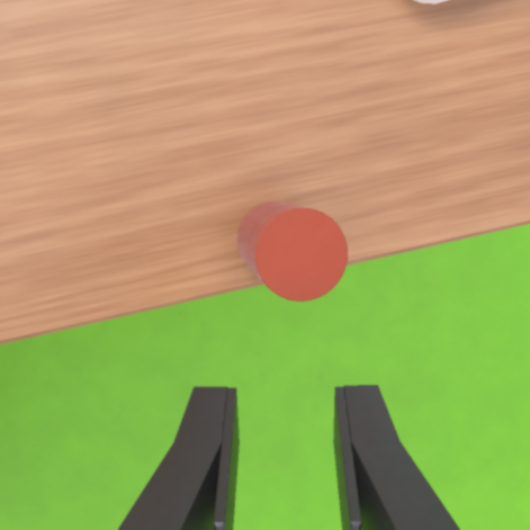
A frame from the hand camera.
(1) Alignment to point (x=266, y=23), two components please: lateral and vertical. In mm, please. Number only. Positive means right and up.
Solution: (-7, 54)
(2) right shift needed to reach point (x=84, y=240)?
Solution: nope
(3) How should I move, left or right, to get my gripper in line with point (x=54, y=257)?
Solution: left
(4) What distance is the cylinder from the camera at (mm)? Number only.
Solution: 231
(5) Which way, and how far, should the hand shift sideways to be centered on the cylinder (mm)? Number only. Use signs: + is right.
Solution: 3
